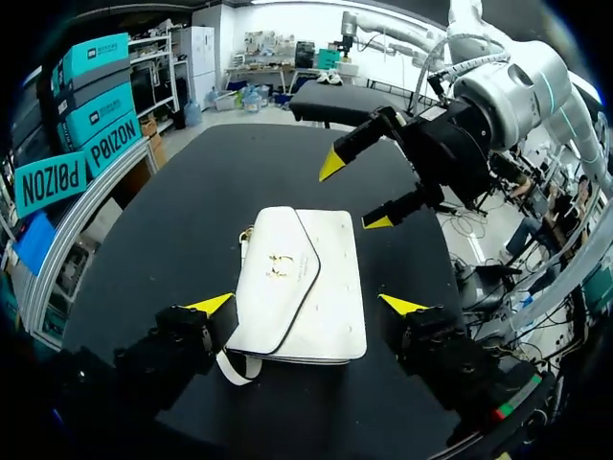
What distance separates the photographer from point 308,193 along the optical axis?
402mm

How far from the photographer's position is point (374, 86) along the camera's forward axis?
3.210m

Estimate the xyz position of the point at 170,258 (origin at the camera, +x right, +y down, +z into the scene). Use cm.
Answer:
(-22.2, 4.8, 27.5)

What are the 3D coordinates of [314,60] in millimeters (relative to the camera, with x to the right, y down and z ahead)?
(170, -3335, 3015)

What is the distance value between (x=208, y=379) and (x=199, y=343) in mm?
183

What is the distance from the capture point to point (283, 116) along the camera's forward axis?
286.9 centimetres

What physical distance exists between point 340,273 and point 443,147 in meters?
0.171

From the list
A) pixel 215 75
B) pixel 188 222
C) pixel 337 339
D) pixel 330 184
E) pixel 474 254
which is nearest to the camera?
pixel 337 339

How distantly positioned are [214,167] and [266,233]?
0.307 m

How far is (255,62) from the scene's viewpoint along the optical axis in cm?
316.2

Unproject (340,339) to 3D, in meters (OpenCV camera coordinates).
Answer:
(0.033, 0.108, 0.174)

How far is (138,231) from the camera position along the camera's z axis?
30.2 cm

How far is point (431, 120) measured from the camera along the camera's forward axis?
15.0 centimetres

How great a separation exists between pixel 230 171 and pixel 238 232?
0.198 metres

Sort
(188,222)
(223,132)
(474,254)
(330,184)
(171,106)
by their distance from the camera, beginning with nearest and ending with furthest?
(188,222) → (330,184) → (223,132) → (474,254) → (171,106)

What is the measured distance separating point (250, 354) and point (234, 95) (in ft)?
13.352

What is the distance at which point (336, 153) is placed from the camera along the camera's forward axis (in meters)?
0.201

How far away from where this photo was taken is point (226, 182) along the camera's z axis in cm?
41.2

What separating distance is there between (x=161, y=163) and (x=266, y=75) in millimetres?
3708

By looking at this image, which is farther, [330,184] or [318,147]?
[318,147]

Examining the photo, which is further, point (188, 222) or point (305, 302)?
point (188, 222)

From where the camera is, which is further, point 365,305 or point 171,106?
point 171,106

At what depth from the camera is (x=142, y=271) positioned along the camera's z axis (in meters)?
0.250
